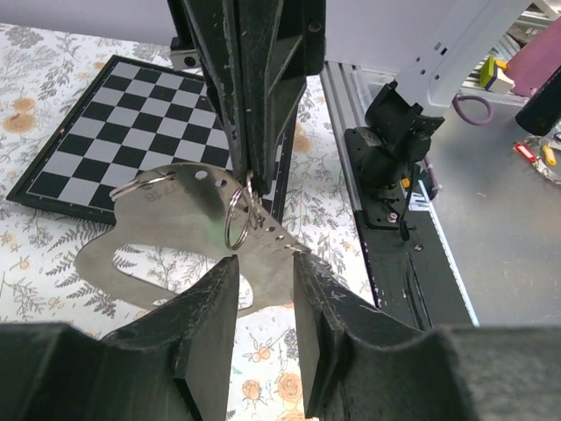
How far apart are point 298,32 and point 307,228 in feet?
1.164

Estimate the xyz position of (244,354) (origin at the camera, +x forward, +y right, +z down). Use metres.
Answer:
(0.389, -0.038, 0.150)

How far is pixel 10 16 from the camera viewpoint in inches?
25.43

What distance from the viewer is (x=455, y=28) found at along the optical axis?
1.357 feet

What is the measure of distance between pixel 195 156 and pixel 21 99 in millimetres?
280

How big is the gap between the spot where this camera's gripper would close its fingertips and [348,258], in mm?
359

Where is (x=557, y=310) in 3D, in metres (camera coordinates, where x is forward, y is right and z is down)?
(0.512, 0.372, 0.135)

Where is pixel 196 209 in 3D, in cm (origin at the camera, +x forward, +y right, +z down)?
(14.4, -3.2, 0.0)

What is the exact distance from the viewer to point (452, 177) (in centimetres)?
63.7

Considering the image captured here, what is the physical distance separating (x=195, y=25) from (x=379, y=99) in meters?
0.398

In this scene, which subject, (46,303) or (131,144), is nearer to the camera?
(46,303)

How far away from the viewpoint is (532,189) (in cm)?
66.4

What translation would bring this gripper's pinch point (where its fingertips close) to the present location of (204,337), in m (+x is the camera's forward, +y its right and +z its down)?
(-0.073, -0.009, 0.005)

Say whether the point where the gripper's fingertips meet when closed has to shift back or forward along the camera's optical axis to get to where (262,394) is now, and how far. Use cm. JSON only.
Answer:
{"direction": "forward", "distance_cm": 22.1}

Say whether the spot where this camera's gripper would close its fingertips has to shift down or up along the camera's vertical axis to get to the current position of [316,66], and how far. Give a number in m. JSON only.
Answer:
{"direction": "up", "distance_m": 0.091}

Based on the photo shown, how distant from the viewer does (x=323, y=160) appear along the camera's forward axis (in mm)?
595

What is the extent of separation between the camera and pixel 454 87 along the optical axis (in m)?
0.443

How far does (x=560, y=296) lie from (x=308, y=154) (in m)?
0.408

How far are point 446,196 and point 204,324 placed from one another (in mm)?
598

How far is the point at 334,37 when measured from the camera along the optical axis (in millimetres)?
744

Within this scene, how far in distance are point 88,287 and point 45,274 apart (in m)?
0.048

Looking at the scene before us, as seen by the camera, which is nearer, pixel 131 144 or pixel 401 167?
pixel 131 144

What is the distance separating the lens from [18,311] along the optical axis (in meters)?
0.366

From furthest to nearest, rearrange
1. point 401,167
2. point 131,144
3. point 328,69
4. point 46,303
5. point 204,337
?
point 328,69 → point 401,167 → point 131,144 → point 46,303 → point 204,337

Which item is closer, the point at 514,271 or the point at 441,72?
the point at 441,72

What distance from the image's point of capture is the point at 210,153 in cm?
52.5

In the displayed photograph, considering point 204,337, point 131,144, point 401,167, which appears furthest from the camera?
point 401,167
